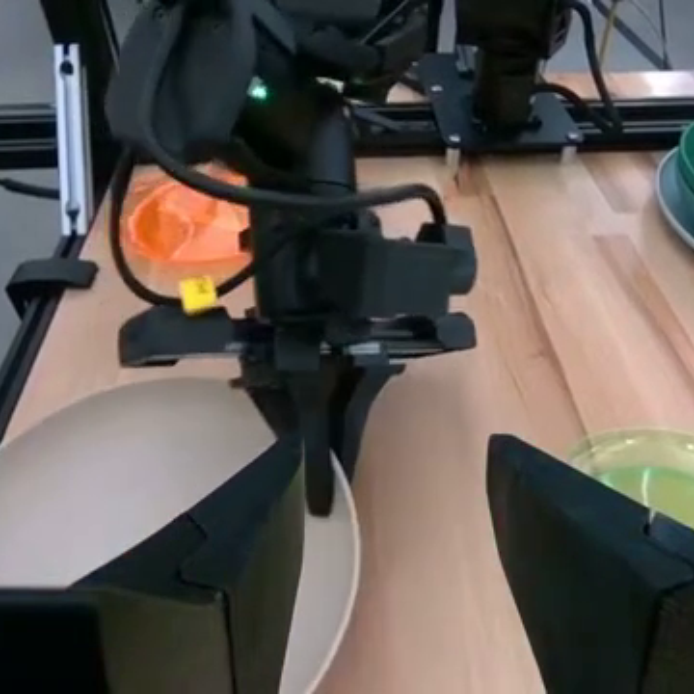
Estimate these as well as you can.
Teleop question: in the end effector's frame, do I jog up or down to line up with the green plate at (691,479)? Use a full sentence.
For pointing at the green plate at (691,479), the required vertical shift in the gripper's frame is down.
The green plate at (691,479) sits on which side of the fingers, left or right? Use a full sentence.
To grasp the green plate at (691,479), the jaws have to slide right.
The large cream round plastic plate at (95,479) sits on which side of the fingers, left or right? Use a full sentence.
To grasp the large cream round plastic plate at (95,479), the jaws have to slide left.
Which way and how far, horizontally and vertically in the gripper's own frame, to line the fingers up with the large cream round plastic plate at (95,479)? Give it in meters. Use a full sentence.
Aligning the claw with the large cream round plastic plate at (95,479) in the tool frame takes 0.14 meters left and 0.12 meters down.
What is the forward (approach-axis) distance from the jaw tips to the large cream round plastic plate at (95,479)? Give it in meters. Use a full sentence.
In the gripper's forward direction, the gap from the tips to the large cream round plastic plate at (95,479) measures 0.19 meters.
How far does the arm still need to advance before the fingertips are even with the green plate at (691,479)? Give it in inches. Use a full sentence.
The axial distance from the jaws to the green plate at (691,479) is 7 inches.
